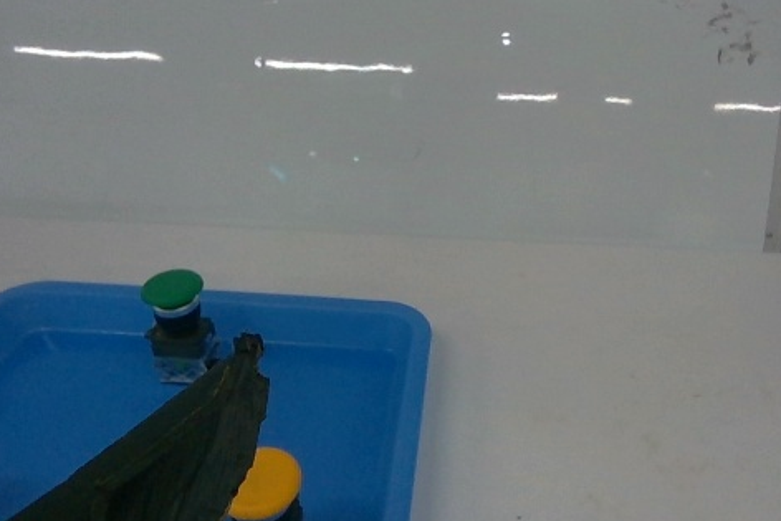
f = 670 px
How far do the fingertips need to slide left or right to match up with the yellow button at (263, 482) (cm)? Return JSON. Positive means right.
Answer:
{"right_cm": -10.8}
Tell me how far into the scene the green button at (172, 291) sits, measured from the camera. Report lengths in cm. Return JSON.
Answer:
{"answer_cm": 42.1}
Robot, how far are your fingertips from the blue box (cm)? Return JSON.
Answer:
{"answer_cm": 30.8}
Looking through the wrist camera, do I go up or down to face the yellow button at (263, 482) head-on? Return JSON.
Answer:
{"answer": "down"}
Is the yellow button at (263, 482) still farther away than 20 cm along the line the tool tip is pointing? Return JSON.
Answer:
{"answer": false}
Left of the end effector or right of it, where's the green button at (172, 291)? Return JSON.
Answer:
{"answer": "left"}
